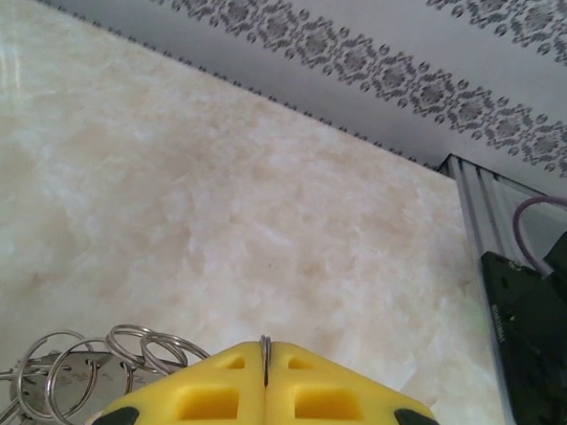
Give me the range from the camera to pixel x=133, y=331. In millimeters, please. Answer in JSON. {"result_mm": 265}
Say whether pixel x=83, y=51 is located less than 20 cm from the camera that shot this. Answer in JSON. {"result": false}
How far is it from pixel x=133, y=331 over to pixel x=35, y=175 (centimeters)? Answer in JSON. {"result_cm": 16.8}
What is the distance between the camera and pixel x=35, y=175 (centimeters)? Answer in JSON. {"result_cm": 33.2}
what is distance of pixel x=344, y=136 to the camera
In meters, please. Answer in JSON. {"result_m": 0.566}
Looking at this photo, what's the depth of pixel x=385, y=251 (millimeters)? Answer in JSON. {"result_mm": 420}
